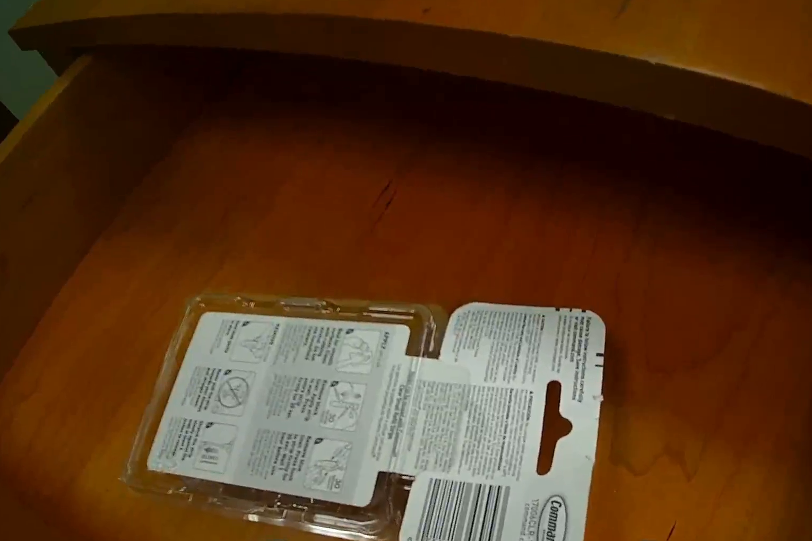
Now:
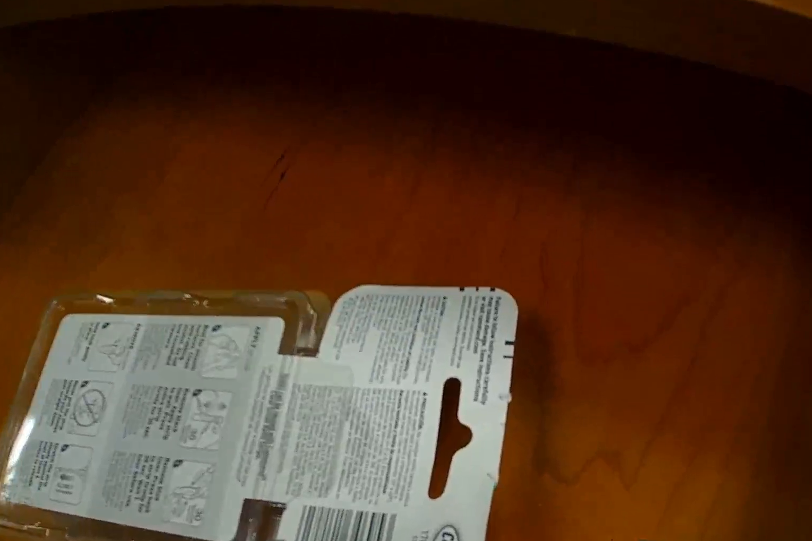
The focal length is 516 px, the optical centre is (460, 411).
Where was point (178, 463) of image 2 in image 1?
[318, 441]
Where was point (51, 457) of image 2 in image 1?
[196, 432]
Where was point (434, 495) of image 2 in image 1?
[542, 472]
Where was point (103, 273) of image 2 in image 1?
[227, 274]
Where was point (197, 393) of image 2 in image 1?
[334, 384]
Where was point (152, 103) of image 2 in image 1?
[261, 129]
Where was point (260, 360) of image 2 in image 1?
[389, 359]
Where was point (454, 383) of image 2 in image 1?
[555, 384]
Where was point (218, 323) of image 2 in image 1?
[351, 327]
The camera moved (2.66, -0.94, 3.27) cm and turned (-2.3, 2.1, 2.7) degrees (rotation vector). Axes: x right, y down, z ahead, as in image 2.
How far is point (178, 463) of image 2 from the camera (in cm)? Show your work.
Same point in image 1: (318, 441)
Lens distortion: too large to triangulate
Estimated depth ≈ 14.5 cm
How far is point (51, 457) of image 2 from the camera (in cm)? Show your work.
Same point in image 1: (196, 432)
Lens distortion: too large to triangulate
Estimated depth ≈ 15.2 cm
